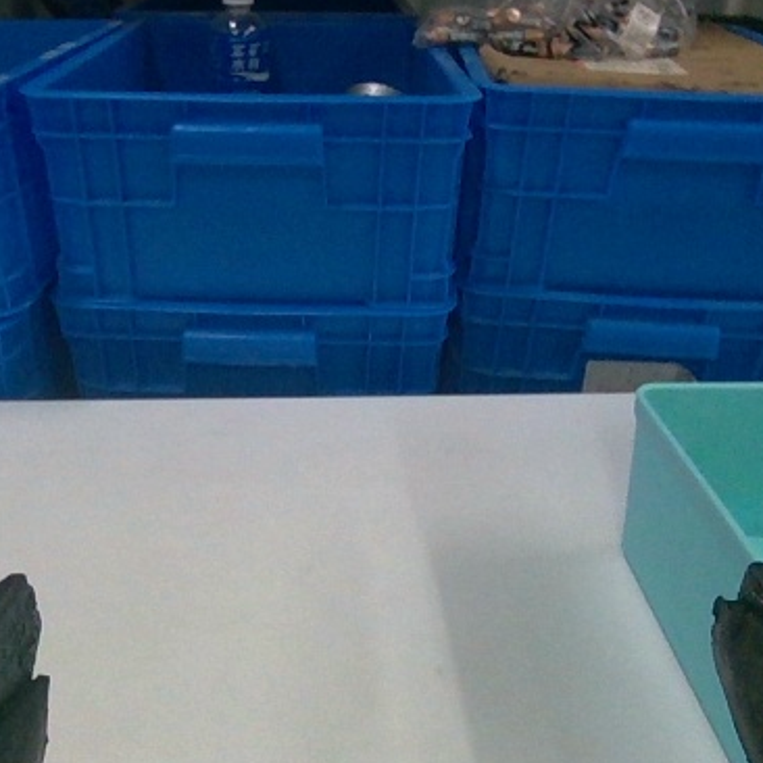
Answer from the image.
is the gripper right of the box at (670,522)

No.

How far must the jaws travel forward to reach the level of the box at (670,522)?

245 millimeters.

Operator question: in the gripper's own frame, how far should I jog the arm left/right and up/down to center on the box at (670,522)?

Right 166 millimeters and down 191 millimeters.

